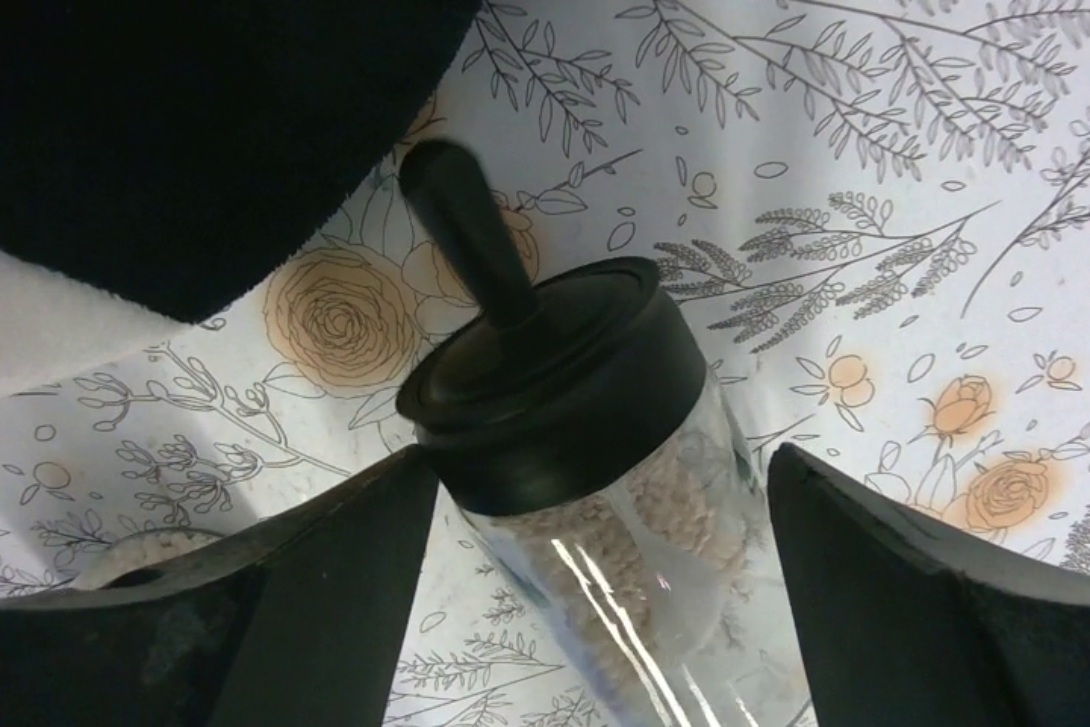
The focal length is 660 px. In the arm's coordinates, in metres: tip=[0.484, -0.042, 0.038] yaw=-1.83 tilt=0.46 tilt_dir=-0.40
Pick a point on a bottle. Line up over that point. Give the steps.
Bottle: at (562, 402)
Going straight down, the gripper lands at: (599, 451)
Gap right in the image ≈ -0.008 m
Gap up in the image ≈ 0.023 m
Image right, in the arm's axes = (cos(yaw), sin(yaw)) = (cos(-1.83), sin(-1.83)) = (-0.256, -0.967)
Image up, in the arm's axes = (-sin(yaw), cos(yaw)) = (0.967, -0.256)
Move = gap right × image right + gap up × image up = -0.008 × (-0.256, -0.967) + 0.023 × (0.967, -0.256) = (0.024, 0.002) m
Target = tip + move = (0.484, -0.042) + (0.024, 0.002) = (0.508, -0.040) m
Length of the move = √(0.024² + 0.002²) = 0.024 m
Already lined up (within 0.02 m)? 0.024 ≥ 0.02, so no
